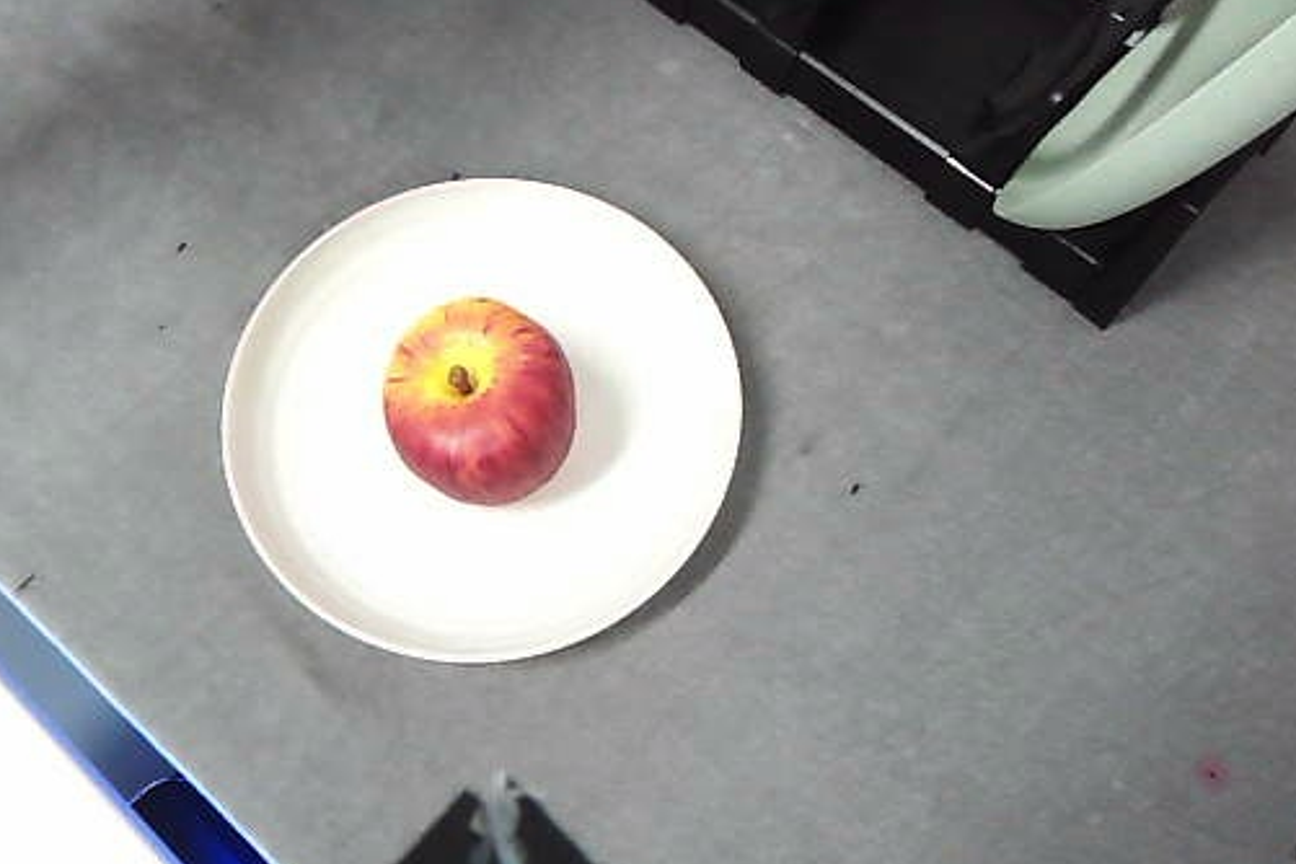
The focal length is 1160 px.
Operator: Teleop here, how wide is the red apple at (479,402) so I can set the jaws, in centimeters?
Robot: Roughly 6.8 cm.
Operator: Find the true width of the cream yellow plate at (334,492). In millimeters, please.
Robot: Roughly 202 mm.
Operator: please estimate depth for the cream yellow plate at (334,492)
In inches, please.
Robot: Roughly 18.2 in.
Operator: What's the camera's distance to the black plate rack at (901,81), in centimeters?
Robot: Roughly 49.1 cm.
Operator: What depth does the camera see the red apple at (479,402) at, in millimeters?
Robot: Roughly 406 mm.
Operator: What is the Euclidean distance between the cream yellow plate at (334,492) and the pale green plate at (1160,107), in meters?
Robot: Roughly 0.302 m.
